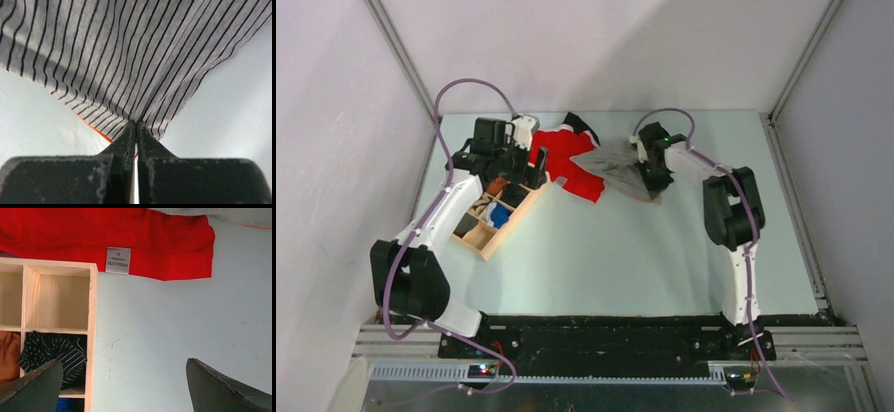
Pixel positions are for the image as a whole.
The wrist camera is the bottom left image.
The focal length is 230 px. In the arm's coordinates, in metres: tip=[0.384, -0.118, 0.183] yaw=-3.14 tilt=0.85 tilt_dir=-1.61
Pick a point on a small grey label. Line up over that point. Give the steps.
Small grey label: pixel (118, 260)
Where the gripper would land: (118, 346)
Error right in the picture ≈ -0.001 m
Error up in the picture ≈ 0.118 m
Picture right, in the arm's axes = (cos(yaw), sin(yaw)) = (cos(-3.14), sin(-3.14)) = (-1.000, -0.002)
Picture up, in the arm's axes = (-sin(yaw), cos(yaw)) = (0.002, -1.000)
Move = error right × picture right + error up × picture up = -0.001 × (-1.000, -0.002) + 0.118 × (0.002, -1.000) = (0.001, -0.118) m
Goal = tip + move = (0.384, -0.118) + (0.001, -0.118) = (0.385, -0.236) m
Length of the move = √(0.001² + (-0.118)²) = 0.118 m
Already lined up (within 0.02 m)? 0.118 ≥ 0.02, so no
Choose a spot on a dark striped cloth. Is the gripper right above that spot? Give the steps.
Dark striped cloth: pixel (58, 352)
Where the gripper would land: (118, 346)
Error right in the picture ≈ -0.068 m
Error up in the picture ≈ -0.002 m
Picture right, in the arm's axes = (cos(yaw), sin(yaw)) = (cos(-3.14), sin(-3.14)) = (-1.000, -0.002)
Picture up, in the arm's axes = (-sin(yaw), cos(yaw)) = (0.002, -1.000)
Move = error right × picture right + error up × picture up = -0.068 × (-1.000, -0.002) + (-0.002) × (0.002, -1.000) = (0.068, 0.002) m
Goal = tip + move = (0.384, -0.118) + (0.068, 0.002) = (0.452, -0.116) m
Length of the move = √(0.068² + 0.002²) = 0.068 m
Lined up (within 0.02 m)? 0.068 ≥ 0.02, so no
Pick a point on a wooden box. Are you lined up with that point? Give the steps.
Wooden box: pixel (92, 341)
Where the gripper would land: (118, 346)
Error right in the picture ≈ -0.033 m
Error up in the picture ≈ 0.010 m
Picture right, in the arm's axes = (cos(yaw), sin(yaw)) = (cos(-3.14), sin(-3.14)) = (-1.000, -0.002)
Picture up, in the arm's axes = (-sin(yaw), cos(yaw)) = (0.002, -1.000)
Move = error right × picture right + error up × picture up = -0.033 × (-1.000, -0.002) + 0.010 × (0.002, -1.000) = (0.033, -0.010) m
Goal = tip + move = (0.384, -0.118) + (0.033, -0.010) = (0.417, -0.128) m
Length of the move = √(0.033² + (-0.010)²) = 0.034 m
Lined up (within 0.02 m)? 0.034 ≥ 0.02, so no
